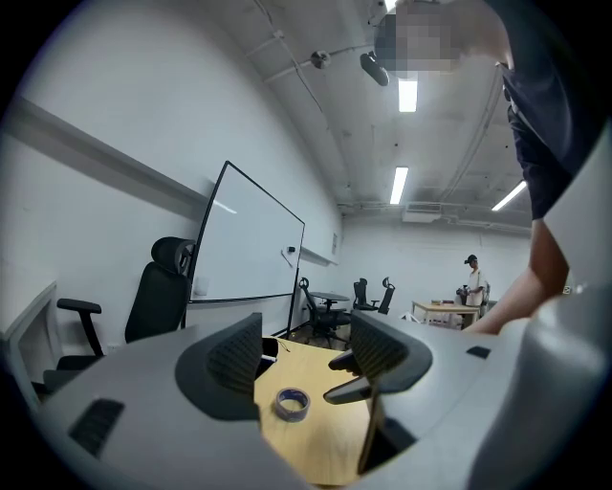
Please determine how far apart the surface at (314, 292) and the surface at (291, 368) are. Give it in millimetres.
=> Around 2209 millimetres.
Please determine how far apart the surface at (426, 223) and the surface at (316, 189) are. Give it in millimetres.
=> Around 3314 millimetres.
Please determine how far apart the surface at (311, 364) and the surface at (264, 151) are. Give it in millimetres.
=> Around 1645 millimetres.
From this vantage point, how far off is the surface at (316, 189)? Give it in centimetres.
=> It's 239.5 centimetres away.
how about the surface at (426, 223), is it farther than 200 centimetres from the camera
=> Yes.
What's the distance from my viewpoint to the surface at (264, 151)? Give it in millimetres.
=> That's 1239 millimetres.
